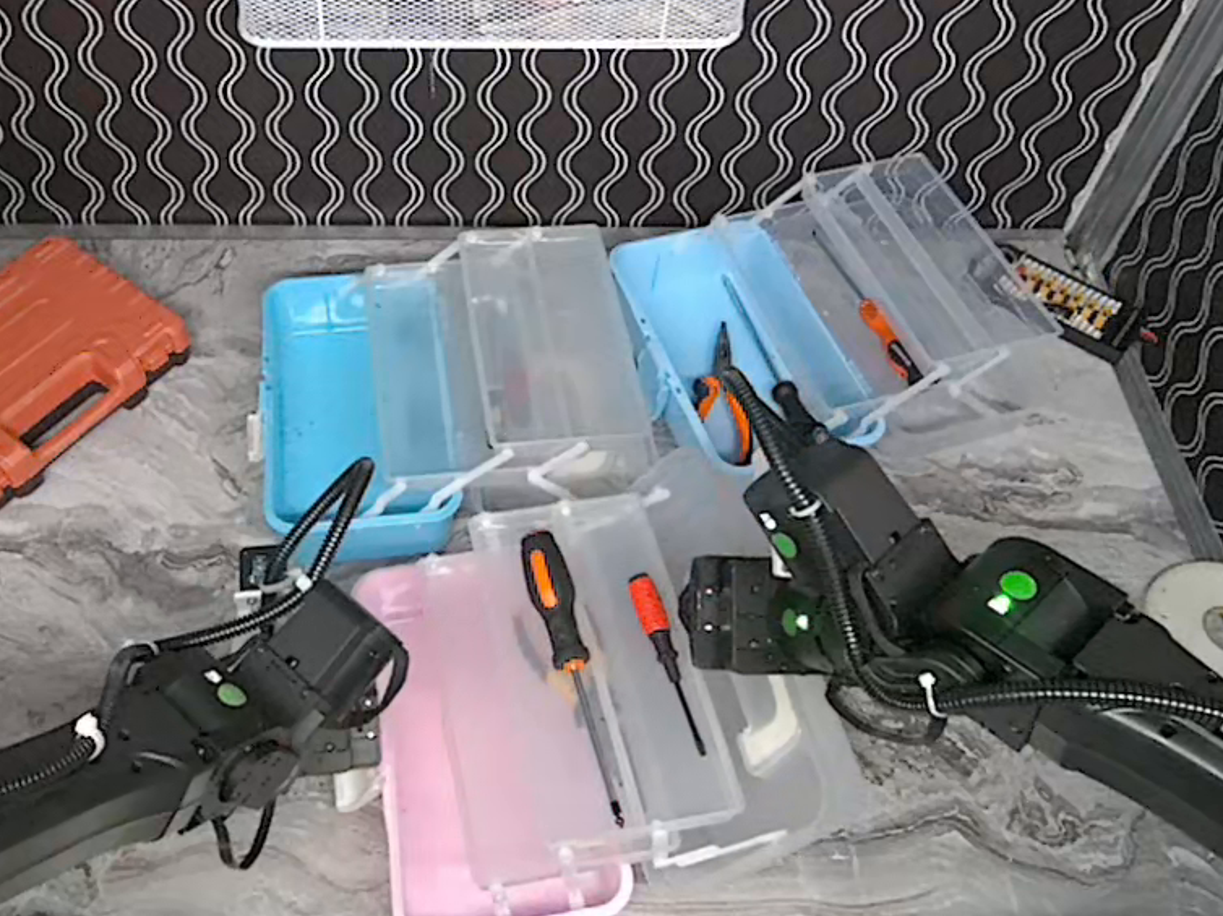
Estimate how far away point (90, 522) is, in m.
1.02
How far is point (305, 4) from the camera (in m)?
0.90
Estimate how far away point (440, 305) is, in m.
1.08
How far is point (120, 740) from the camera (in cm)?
56.8
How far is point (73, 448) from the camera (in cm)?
104.7
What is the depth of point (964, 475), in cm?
105.2
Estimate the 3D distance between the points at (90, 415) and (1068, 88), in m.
0.94
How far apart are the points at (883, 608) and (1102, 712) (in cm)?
10.3
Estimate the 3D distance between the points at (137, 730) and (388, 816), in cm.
27.7
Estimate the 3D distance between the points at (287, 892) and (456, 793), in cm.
15.7
